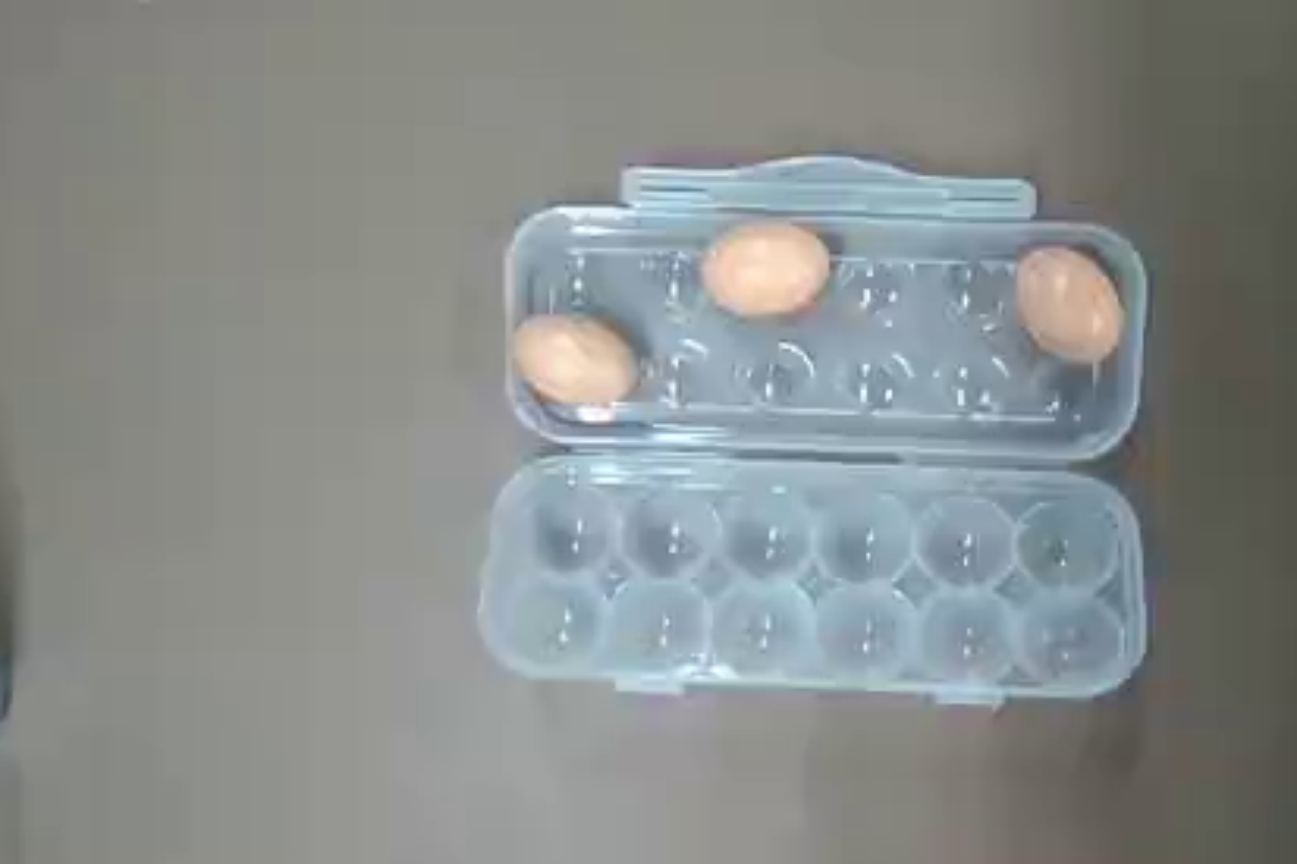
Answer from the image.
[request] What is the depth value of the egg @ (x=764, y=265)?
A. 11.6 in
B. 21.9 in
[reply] B
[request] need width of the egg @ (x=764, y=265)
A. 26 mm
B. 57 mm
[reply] B
